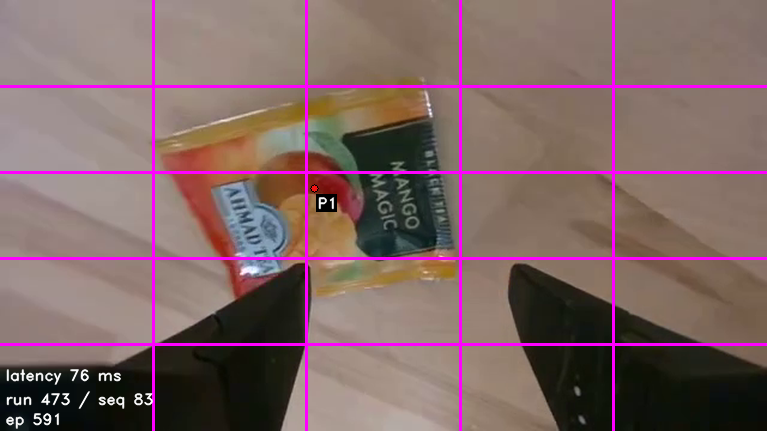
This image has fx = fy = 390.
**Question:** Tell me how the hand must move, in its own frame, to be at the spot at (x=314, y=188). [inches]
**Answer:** To get to the spot at (x=314, y=188): 1.2 inches left, 0.9 inches up and 0.4 inches forward.

